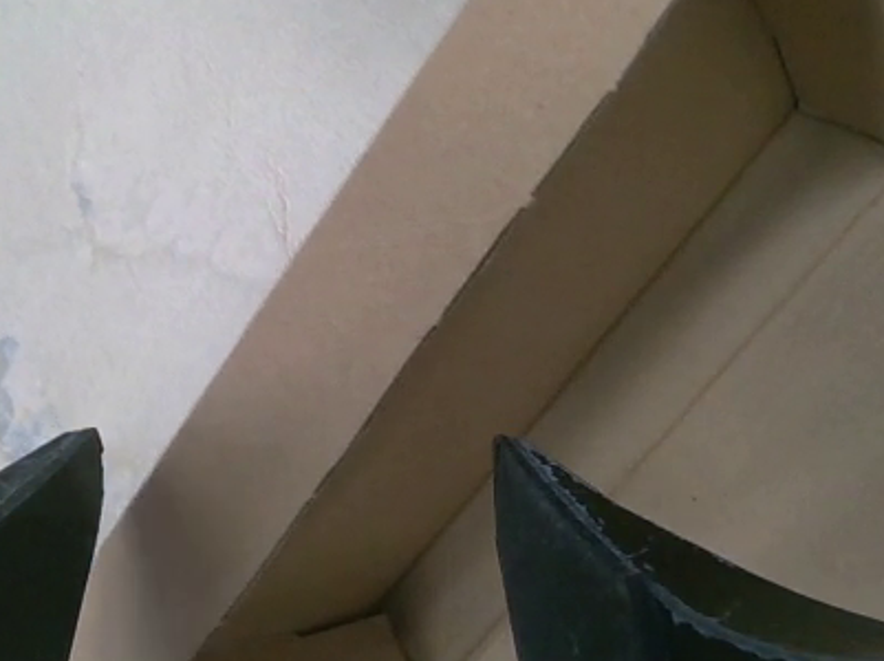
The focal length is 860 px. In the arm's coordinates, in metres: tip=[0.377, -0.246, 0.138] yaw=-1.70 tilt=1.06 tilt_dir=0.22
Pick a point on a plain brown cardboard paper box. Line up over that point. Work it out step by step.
Plain brown cardboard paper box: at (633, 239)
Spot straight below the gripper: (295, 452)
Gap right in the image ≈ 0.041 m
Gap up in the image ≈ 0.049 m
Image right, in the arm's axes = (cos(yaw), sin(yaw)) = (cos(-1.70), sin(-1.70)) = (-0.129, -0.992)
Image up, in the arm's axes = (-sin(yaw), cos(yaw)) = (0.992, -0.129)
Move = gap right × image right + gap up × image up = 0.041 × (-0.129, -0.992) + 0.049 × (0.992, -0.129) = (0.043, -0.047) m
Goal = tip + move = (0.377, -0.246) + (0.043, -0.047) = (0.420, -0.293) m
Distance to move = √(0.043² + (-0.047)²) = 0.064 m
Lined up before the move (within 0.02 m)? 0.064 ≥ 0.02, so no
